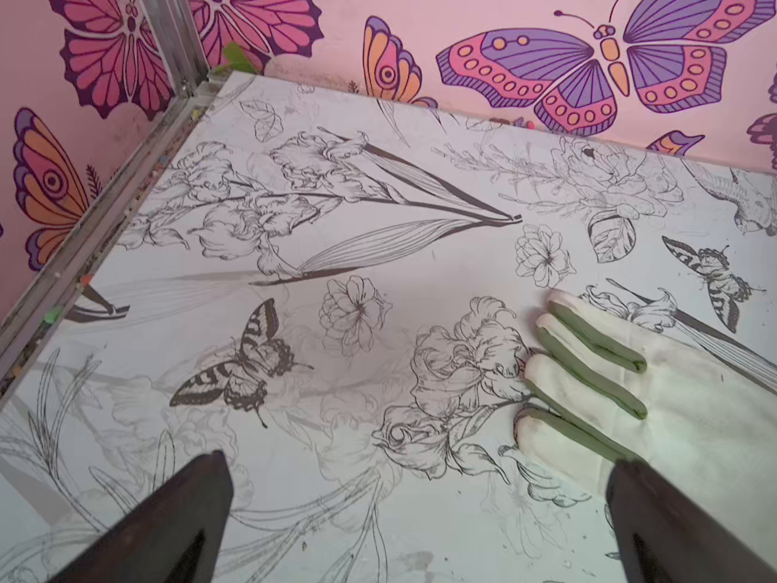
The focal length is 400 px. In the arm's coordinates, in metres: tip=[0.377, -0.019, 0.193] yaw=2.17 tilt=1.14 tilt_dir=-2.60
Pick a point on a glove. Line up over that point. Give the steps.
Glove: pixel (646, 399)
Going straight down, the gripper lands at: (388, 547)
Offset right in the image ≈ 0.178 m
Offset up in the image ≈ 0.080 m
Image right, in the arm's axes = (cos(yaw), sin(yaw)) = (cos(2.17), sin(2.17)) = (-0.564, 0.826)
Image up, in the arm's axes = (-sin(yaw), cos(yaw)) = (-0.826, -0.564)
Move = offset right × image right + offset up × image up = 0.178 × (-0.564, 0.826) + 0.080 × (-0.826, -0.564) = (-0.166, 0.102) m
Target = tip + move = (0.377, -0.019) + (-0.166, 0.102) = (0.211, 0.083) m
Length of the move = √((-0.166)² + 0.102²) = 0.195 m
Already lined up (within 0.02 m)? 0.195 ≥ 0.02, so no
